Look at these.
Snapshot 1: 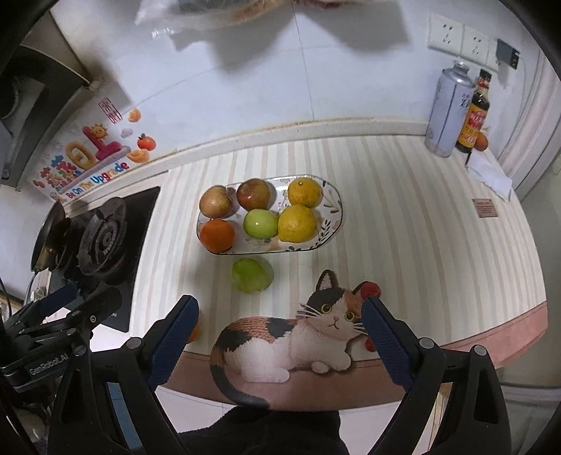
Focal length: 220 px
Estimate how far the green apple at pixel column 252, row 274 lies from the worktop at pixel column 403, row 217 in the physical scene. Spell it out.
twenty-nine centimetres
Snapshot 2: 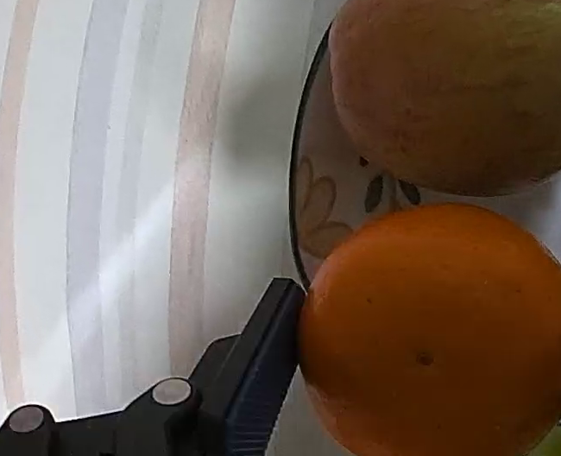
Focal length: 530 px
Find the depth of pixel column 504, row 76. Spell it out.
ten centimetres
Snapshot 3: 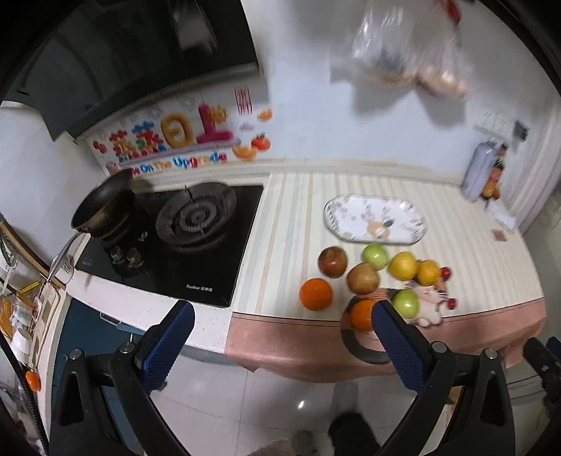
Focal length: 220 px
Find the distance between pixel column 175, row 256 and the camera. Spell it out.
fifty-three centimetres
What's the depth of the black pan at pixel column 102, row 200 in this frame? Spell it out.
sixty-four centimetres
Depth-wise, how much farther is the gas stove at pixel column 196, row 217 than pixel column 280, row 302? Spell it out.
sixteen centimetres
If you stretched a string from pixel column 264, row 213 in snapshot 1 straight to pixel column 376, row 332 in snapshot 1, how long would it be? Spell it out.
twenty-nine centimetres
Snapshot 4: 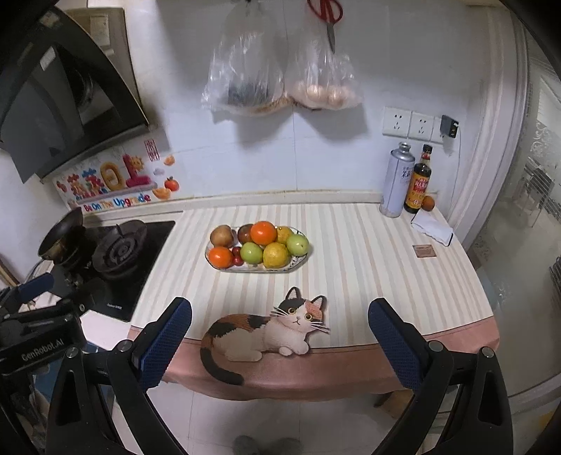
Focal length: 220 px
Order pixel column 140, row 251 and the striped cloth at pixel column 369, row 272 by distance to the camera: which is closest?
the striped cloth at pixel column 369, row 272
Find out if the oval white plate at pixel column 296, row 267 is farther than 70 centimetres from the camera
no
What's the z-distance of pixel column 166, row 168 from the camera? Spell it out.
sixty-six centimetres
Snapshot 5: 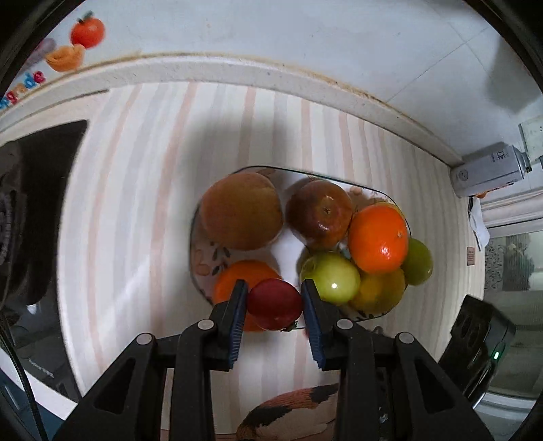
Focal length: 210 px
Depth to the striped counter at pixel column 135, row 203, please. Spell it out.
nineteen centimetres
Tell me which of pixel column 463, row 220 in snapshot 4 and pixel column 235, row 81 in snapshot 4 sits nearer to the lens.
pixel column 235, row 81 in snapshot 4
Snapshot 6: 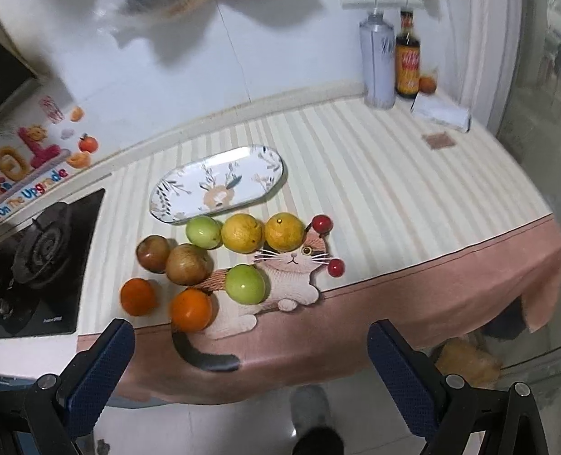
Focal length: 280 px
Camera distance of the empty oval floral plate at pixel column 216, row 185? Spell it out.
fifty-five centimetres
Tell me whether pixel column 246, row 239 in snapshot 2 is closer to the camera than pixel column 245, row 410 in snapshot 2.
no
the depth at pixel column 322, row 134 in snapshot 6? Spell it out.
sixty centimetres
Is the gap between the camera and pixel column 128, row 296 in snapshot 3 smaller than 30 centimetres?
no
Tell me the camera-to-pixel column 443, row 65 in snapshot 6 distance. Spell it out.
sixty-two centimetres
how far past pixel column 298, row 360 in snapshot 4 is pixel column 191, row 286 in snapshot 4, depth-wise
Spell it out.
fifteen centimetres
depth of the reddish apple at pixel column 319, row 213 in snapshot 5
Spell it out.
seventeen centimetres
